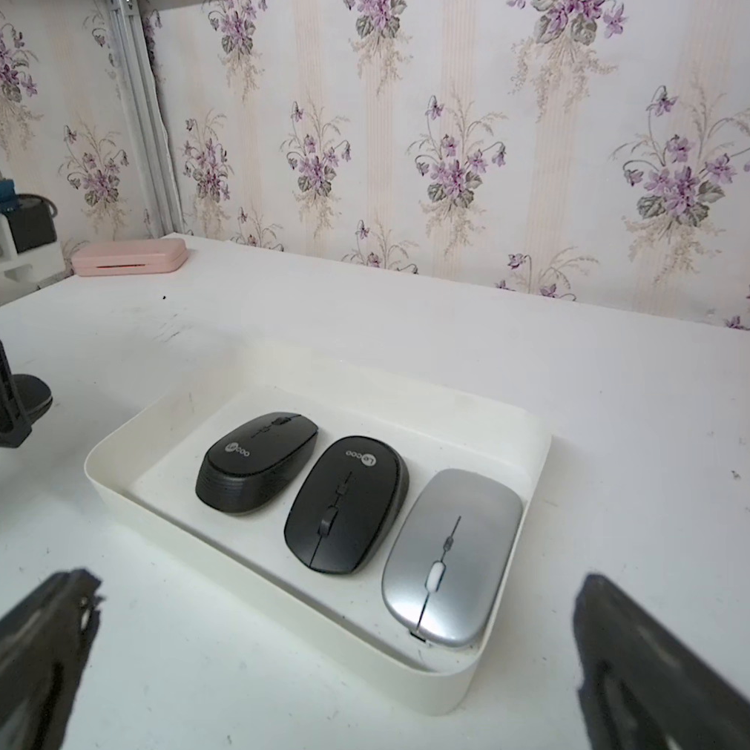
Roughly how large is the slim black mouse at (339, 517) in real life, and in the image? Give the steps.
Real size ≈ 8.7 cm
Opposite edges: (310, 567), (383, 443)
Apparent size = √((383 − 310)² + (567 − 443)²) = 144 px
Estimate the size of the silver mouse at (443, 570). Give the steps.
Real size ≈ 10.2 cm
Opposite edges: (419, 638), (479, 474)
Apparent size = √((479 − 419)² + (638 − 474)²) = 175 px
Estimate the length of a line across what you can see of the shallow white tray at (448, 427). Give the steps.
Real size ≈ 19.0 cm
Opposite edges: (255, 607), (405, 378)
Apparent size = √((405 − 255)² + (607 − 378)²) = 274 px
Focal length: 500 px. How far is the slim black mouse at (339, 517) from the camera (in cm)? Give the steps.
Distance = focal length × real size ÷ apparent size = 500 × 8.7 ÷ 144 = 30.2 cm
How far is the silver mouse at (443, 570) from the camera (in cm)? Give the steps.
Distance = focal length × real size ÷ apparent size = 500 × 10.2 ÷ 175 = 29.1 cm
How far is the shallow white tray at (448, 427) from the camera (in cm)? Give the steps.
Distance = focal length × real size ÷ apparent size = 500 × 19.0 ÷ 274 = 34.7 cm
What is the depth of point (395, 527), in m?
0.316
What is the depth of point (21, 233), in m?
0.319
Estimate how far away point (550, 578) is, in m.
0.276
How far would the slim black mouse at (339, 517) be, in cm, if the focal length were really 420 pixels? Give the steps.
Distance = focal length × real size ÷ apparent size = 420 × 8.7 ÷ 144 = 25.4 cm
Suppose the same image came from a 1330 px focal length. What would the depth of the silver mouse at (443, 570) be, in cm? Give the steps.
Distance = focal length × real size ÷ apparent size = 1330 × 10.2 ÷ 175 = 77.5 cm
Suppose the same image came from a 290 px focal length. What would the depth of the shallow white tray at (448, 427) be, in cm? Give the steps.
Distance = focal length × real size ÷ apparent size = 290 × 19.0 ÷ 274 = 20.1 cm
